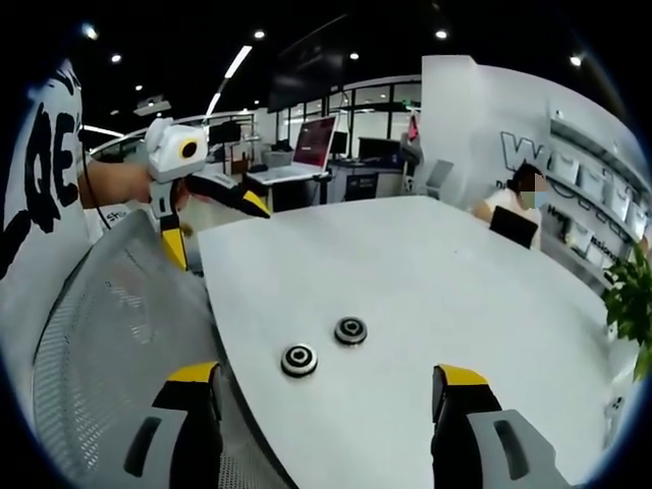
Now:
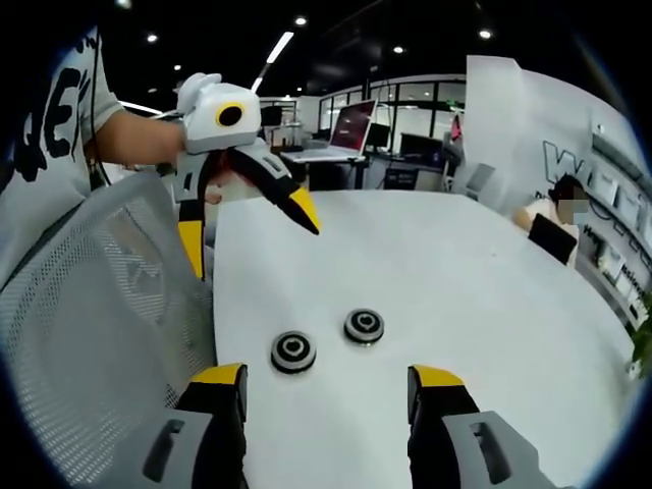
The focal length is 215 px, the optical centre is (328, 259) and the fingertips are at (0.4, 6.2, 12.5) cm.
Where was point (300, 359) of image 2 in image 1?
[306, 365]
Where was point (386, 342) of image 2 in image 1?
[371, 342]
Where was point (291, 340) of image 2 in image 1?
[297, 350]
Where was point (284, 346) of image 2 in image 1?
[292, 356]
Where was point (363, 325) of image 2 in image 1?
[349, 330]
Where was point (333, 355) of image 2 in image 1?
[330, 358]
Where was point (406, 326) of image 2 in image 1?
[386, 326]
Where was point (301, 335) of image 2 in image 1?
[303, 346]
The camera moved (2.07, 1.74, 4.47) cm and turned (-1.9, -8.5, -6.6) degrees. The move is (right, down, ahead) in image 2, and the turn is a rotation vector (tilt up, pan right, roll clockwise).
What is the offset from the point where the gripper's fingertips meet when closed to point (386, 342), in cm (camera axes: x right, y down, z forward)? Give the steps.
In image 1: (371, 342)
Lens distortion: small
Without the rotation = (371, 342) rotated by (1.9, 8.5, 6.6) degrees = (395, 343)
Parallax in x = 395 − 386 = 9 px, too small to triangulate
Depth by eye ≈ 22.0 cm
Right of the camera ≈ 6.5 cm
Down from the camera ≈ 9.2 cm
Offset = (right, down, depth) − fingertips = (6.5, 9.2, 22.0) − (0.4, 6.2, 12.5) = (6.1, 3.0, 9.5) cm
Would closing now pinch that exact spot? no
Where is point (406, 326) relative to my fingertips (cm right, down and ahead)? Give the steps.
In image 1: (386, 326)
Lens distortion: small
Without the rotation = (386, 326) rotated by (1.9, 8.5, 6.6) degrees = (413, 330)
Parallax in x = 413 − 406 = 7 px, too small to triangulate
Depth by eye ≈ 24.1 cm
Right of the camera ≈ 9.6 cm
Down from the camera ≈ 8.1 cm
Offset = (right, down, depth) − fingertips = (9.6, 8.1, 24.1) − (0.4, 6.2, 12.5) = (9.2, 1.9, 11.6) cm
Would closing now pinch that exact spot? no
